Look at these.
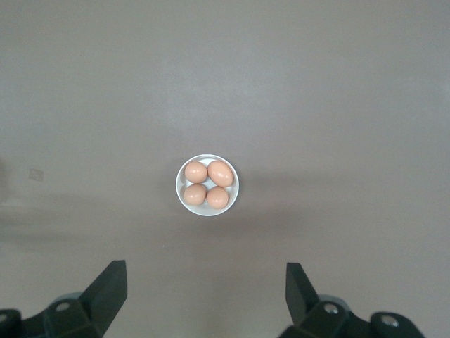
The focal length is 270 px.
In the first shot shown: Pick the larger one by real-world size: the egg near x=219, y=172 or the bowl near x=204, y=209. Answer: the bowl
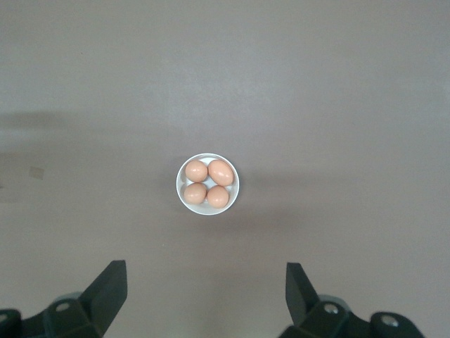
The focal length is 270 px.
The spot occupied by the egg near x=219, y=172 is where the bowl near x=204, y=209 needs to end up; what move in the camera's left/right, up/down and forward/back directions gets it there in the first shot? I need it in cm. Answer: right 3.0 cm; up 7.2 cm; back 1.7 cm
